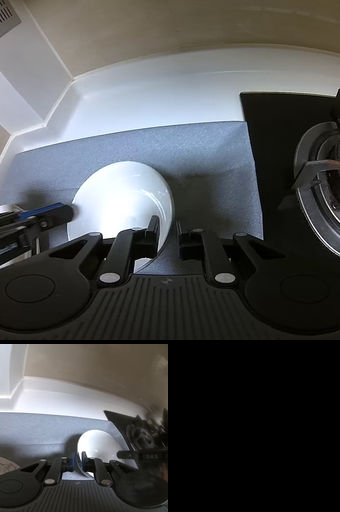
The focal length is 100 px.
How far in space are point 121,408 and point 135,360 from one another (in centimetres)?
29.5

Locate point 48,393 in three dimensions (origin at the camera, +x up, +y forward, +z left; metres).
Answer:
(0.145, 0.357, 0.144)

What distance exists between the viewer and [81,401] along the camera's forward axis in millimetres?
406

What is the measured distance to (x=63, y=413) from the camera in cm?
31.0

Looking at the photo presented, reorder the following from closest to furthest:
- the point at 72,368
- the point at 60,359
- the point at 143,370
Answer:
the point at 60,359
the point at 72,368
the point at 143,370

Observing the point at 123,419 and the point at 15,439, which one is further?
the point at 123,419

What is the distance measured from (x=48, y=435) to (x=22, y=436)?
0.067 m

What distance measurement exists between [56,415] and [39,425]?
0.064m

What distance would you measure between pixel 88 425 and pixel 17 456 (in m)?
0.223

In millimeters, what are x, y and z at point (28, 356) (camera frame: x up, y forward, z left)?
(267, 232, 200)

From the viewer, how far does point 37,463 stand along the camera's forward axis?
8.0cm

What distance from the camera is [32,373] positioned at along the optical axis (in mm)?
292

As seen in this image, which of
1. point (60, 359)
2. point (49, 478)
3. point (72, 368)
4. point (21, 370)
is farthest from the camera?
point (72, 368)

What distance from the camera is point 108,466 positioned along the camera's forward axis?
0.089m

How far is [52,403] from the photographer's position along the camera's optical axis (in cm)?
32.3

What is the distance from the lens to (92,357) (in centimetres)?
30.9

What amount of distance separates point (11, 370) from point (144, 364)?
58.8 cm

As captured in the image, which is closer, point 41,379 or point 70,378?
point 41,379

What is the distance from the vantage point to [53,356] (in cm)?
27.0

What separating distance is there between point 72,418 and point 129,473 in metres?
0.253

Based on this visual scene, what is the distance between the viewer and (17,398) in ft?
0.836

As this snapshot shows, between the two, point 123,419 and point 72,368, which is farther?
point 123,419

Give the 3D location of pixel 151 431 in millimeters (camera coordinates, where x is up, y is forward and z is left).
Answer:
(-18, 537, -470)
